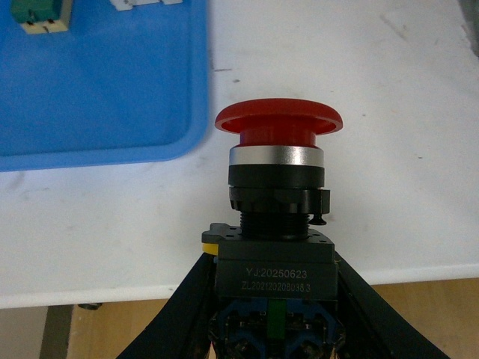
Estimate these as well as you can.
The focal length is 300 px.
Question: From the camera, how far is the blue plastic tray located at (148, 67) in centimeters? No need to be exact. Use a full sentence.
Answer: The distance from the camera to the blue plastic tray located at (148, 67) is 30 centimeters.

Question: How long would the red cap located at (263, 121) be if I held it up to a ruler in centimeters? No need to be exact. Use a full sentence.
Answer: Based on the photo, the length of the red cap located at (263, 121) is estimated at 4 centimeters.

